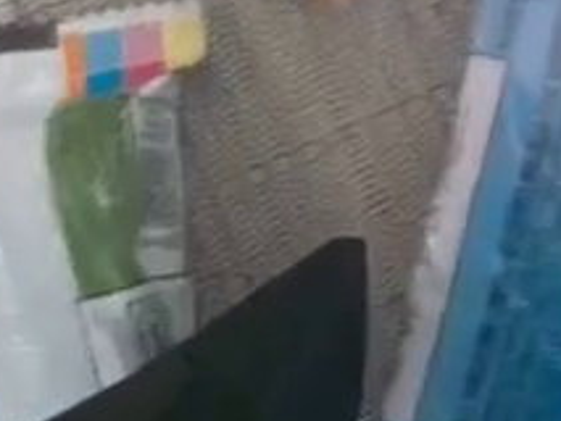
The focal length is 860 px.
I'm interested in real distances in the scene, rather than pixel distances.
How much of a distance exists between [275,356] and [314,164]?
0.044 meters

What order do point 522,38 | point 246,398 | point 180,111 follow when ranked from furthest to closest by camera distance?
point 180,111 → point 522,38 → point 246,398

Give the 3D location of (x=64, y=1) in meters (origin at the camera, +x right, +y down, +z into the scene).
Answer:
(-0.027, -0.027, 0.117)

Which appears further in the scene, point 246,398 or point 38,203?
point 38,203

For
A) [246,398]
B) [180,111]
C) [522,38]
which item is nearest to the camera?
[246,398]

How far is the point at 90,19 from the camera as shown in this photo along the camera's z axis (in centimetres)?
11.4

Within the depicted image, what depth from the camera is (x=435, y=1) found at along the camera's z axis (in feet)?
0.362

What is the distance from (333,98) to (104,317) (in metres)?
0.039

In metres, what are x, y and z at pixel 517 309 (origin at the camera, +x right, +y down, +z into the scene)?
(0.027, 0.011, 0.095)

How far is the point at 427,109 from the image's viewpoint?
0.367ft

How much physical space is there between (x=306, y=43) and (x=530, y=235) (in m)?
0.040

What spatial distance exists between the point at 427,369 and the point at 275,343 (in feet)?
0.094

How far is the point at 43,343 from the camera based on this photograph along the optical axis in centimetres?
10.2

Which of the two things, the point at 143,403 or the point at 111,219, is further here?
the point at 111,219

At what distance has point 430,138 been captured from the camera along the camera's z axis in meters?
0.112

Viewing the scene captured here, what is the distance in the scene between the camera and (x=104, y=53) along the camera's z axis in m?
0.110

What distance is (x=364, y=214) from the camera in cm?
11.4

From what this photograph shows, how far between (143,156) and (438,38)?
0.132ft

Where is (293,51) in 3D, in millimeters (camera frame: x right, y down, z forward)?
(2, -21, 113)

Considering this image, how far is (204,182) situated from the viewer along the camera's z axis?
11.6 centimetres

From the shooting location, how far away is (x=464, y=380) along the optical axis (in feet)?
0.320

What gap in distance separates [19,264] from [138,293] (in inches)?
0.52
